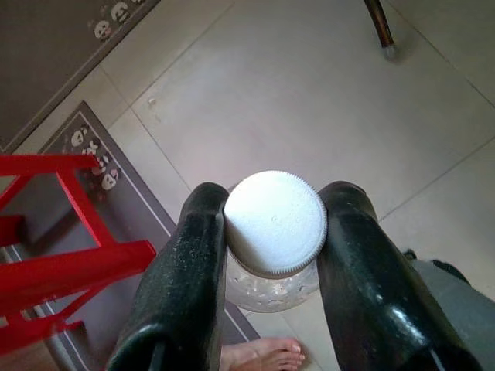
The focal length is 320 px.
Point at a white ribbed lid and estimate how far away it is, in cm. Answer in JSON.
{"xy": [274, 212], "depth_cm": 8.1}
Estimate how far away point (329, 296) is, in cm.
8.1
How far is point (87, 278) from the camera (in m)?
0.586
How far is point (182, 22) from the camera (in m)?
0.762
